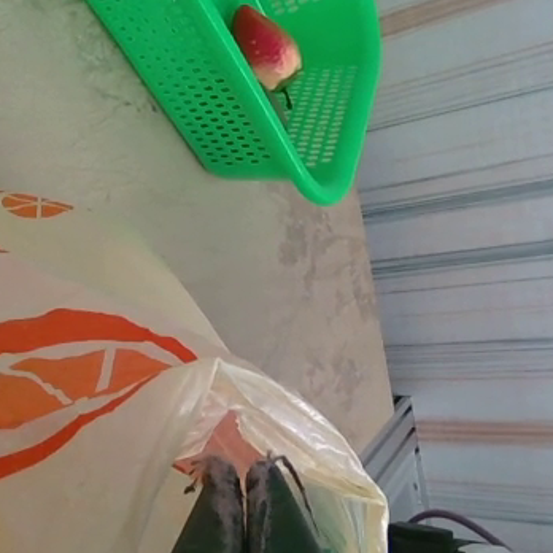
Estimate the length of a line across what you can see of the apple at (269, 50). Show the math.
Real size ≈ 7.4 cm
Edge pixels: (240, 7), (289, 79)
Size in the image = √((289 − 240)² + (79 − 7)²) = 87 px
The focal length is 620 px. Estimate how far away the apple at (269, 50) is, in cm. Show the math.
Depth = focal length × real size / size in the image = 620 × 7.4 / 87 = 52.7 cm
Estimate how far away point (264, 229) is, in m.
0.557
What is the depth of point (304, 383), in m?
0.594
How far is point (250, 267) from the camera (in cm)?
53.0
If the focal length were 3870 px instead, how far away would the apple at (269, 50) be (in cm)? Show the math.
Depth = focal length × real size / size in the image = 3870 × 7.4 / 87 = 329.2 cm
